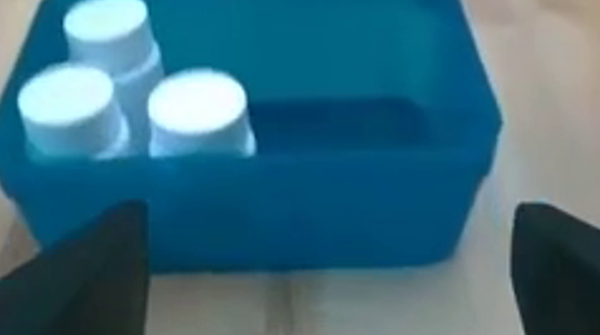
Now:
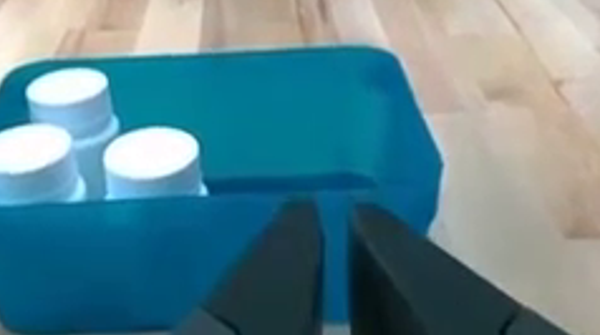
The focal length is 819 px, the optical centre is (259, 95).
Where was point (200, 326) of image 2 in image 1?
on the gripper
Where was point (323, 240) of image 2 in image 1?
on the gripper
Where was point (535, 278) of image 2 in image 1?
hidden
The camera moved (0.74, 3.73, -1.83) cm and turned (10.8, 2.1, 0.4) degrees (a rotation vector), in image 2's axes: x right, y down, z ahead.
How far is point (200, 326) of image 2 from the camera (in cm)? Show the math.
Match in image 1: it moves with the camera, so can't triangulate
Estimated depth ≈ 7.1 cm
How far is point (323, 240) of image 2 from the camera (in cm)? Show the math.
Match in image 1: it moves with the camera, so can't triangulate
Estimated depth ≈ 9.2 cm
